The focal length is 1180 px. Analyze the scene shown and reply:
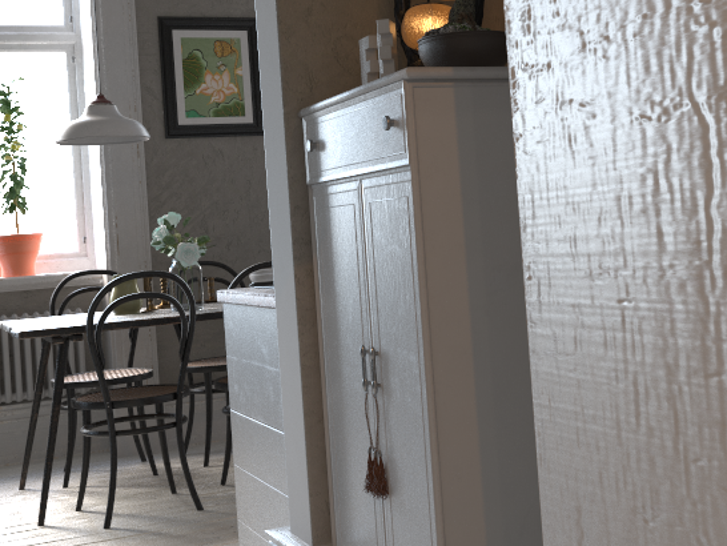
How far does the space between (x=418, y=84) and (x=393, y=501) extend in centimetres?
84

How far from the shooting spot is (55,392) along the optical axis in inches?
184

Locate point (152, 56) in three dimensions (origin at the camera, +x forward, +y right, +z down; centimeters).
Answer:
(601, -105, -109)

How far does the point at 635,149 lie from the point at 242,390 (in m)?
2.80

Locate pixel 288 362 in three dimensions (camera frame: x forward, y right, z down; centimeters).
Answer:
(285, -17, 21)

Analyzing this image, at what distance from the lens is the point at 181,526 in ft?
14.4

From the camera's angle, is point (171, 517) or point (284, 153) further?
point (171, 517)

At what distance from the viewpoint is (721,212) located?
27.2 inches

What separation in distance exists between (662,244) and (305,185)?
2043mm

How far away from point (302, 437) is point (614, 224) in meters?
2.04

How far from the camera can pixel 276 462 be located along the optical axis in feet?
10.5

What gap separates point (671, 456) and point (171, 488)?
4359 mm

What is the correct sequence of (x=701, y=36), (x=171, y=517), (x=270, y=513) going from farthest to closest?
(x=171, y=517)
(x=270, y=513)
(x=701, y=36)

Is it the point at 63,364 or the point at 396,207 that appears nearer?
the point at 396,207

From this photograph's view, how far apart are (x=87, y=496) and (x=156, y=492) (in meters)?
0.29

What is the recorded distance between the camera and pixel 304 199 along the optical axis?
2759 mm

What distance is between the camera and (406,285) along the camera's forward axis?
88.1 inches

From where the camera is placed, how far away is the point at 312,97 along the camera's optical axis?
2762mm

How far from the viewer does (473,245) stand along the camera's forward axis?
2.19 metres

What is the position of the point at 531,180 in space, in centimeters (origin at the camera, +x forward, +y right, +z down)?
(91, 13, -7)

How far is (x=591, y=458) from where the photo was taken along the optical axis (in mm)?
861

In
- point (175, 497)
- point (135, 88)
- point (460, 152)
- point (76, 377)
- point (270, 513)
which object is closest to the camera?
point (460, 152)

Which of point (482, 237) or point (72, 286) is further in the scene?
point (72, 286)
